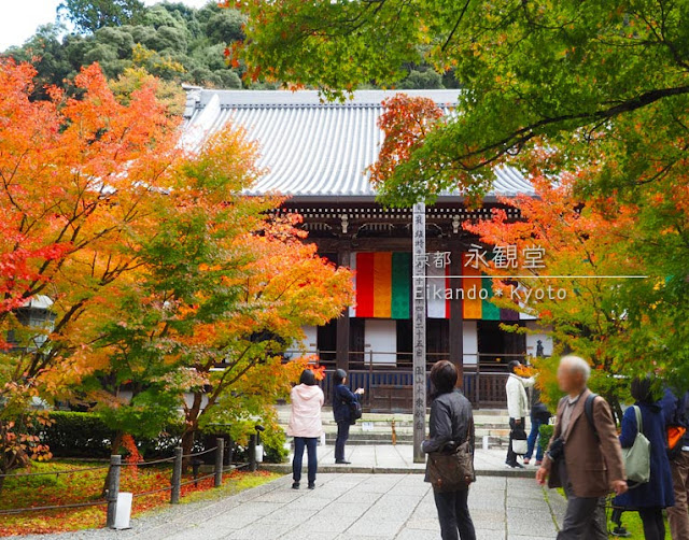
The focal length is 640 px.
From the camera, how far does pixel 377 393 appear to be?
16859mm

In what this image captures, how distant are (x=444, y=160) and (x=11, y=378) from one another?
5.36 meters

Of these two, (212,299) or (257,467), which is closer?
(212,299)

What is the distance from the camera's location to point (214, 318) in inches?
311

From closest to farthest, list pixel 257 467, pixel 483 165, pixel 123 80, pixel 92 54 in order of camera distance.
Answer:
pixel 483 165, pixel 257 467, pixel 123 80, pixel 92 54

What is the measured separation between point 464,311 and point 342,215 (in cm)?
438

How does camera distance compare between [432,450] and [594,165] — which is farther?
[594,165]

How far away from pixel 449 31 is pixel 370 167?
1631mm

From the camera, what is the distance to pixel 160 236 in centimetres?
732

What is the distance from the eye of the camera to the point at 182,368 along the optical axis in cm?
760

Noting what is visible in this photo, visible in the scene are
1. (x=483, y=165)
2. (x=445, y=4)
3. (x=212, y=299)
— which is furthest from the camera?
(x=212, y=299)

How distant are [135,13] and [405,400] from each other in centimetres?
4350

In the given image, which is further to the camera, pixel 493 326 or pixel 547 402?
pixel 493 326

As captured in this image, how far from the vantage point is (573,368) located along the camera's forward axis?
13.4ft

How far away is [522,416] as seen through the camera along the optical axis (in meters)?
10.1

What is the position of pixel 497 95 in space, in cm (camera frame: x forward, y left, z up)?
(502, -120, 137)

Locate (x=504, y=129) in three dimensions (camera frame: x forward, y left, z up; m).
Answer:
(5.16, -1.28, 1.13)

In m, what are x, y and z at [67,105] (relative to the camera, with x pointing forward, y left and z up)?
(7.78, 3.36, 1.99)

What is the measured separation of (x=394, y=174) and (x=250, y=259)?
2.92 metres

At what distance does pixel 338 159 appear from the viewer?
2005 cm

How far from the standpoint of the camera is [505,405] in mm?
16734

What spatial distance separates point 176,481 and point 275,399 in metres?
2.10

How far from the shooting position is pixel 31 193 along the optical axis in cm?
689
